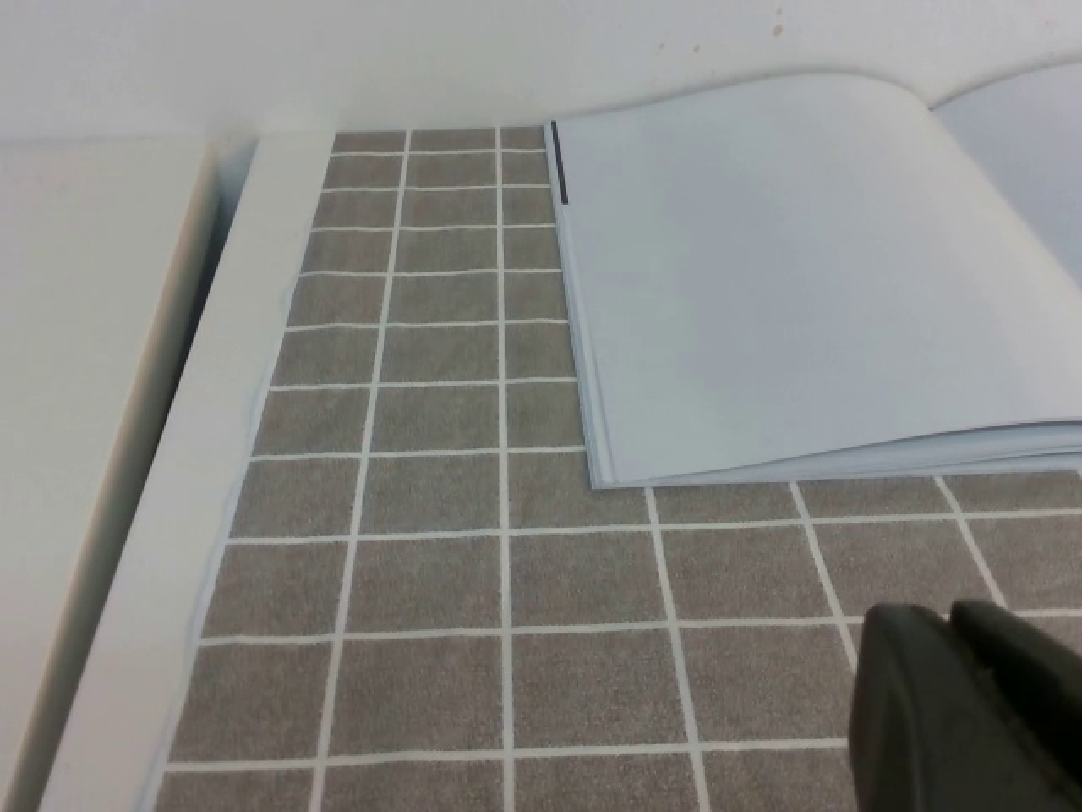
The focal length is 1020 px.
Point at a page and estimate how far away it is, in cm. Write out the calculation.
Position in the image: (802, 279)
Edges: (573, 299), (1031, 234)
Size in the image = sqrt((1031 - 573)**2 + (299 - 234)**2) = 463 px
Real size ~ 20.4 cm
Depth = focal length * real size / size in the image = 1020 * 20.4 / 463 = 44.9 cm
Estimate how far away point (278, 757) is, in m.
0.270
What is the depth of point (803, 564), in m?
0.317
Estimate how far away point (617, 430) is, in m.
0.362
